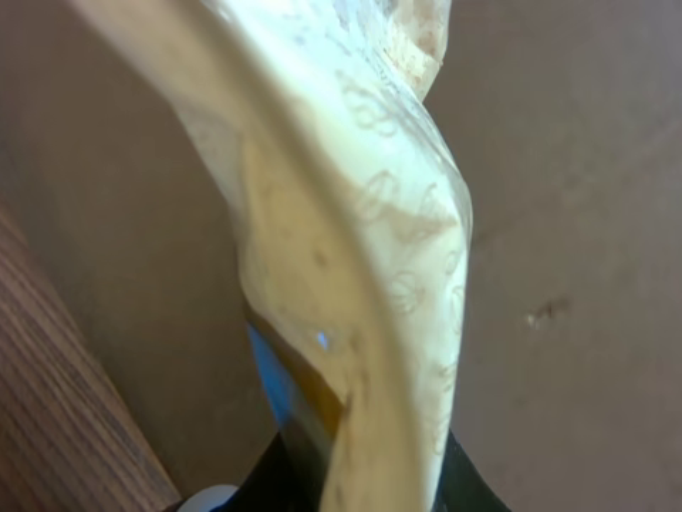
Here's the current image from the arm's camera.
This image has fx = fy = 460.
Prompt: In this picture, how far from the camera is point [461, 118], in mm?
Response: 218 millimeters.

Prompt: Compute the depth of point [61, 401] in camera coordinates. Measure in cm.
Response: 25.3 centimeters.

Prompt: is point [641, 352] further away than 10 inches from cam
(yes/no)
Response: No.

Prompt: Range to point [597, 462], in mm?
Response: 204 millimeters.

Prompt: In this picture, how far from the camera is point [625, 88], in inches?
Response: 7.7 inches.

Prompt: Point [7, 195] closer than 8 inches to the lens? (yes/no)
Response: No.

